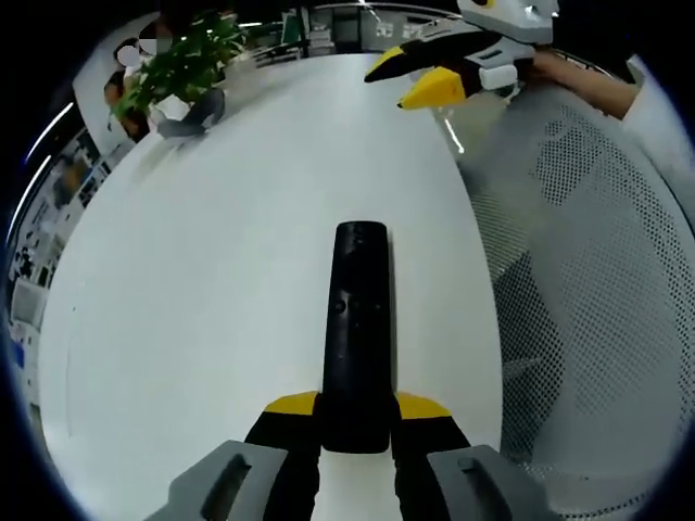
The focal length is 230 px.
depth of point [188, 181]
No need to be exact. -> About 24 cm.
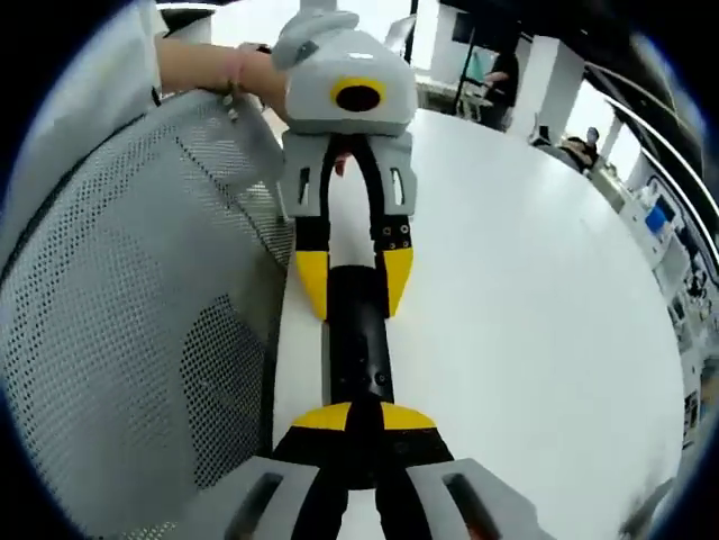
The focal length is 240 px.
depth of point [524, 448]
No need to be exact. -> About 12 cm.
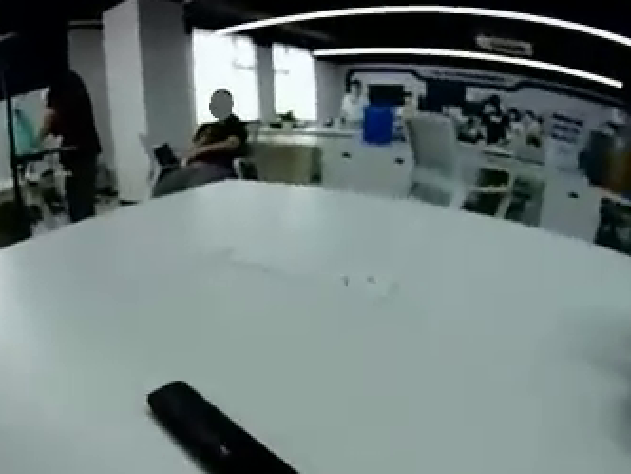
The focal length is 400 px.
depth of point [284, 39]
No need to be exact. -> About 538 cm.
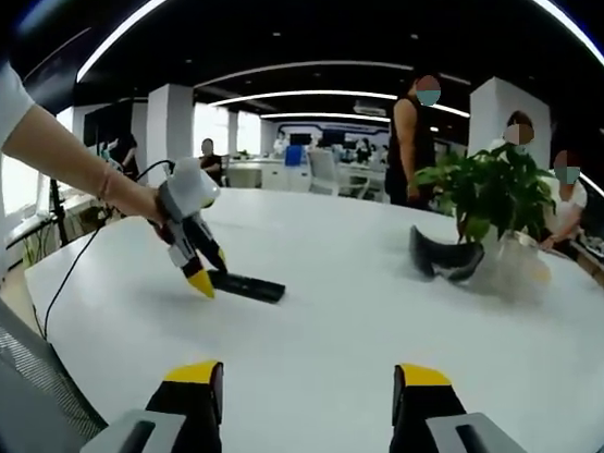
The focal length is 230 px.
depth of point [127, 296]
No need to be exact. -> About 30 cm.
